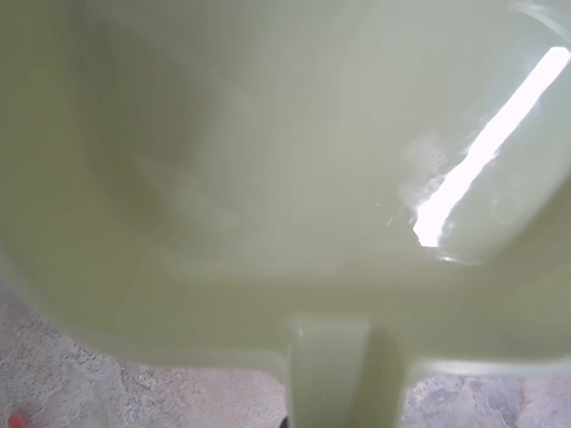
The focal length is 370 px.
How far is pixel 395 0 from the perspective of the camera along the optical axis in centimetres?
9.8

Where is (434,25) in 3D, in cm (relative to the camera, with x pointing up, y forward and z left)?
(4.8, 9.7, -4.1)

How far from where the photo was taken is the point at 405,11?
9.8 centimetres

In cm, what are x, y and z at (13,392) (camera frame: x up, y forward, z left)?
(-9.0, 21.3, 14.4)

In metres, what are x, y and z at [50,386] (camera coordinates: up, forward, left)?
(-0.084, 0.204, 0.120)

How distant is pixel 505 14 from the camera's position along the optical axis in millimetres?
93

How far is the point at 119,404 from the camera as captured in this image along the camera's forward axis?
0.641 feet

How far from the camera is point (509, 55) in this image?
9.5 cm

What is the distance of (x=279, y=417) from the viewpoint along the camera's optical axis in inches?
6.73

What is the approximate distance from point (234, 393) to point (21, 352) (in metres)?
0.115

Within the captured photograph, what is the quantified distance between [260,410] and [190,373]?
37 millimetres

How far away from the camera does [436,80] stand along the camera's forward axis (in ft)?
0.330

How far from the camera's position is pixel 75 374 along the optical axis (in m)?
0.198

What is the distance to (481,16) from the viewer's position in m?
0.094
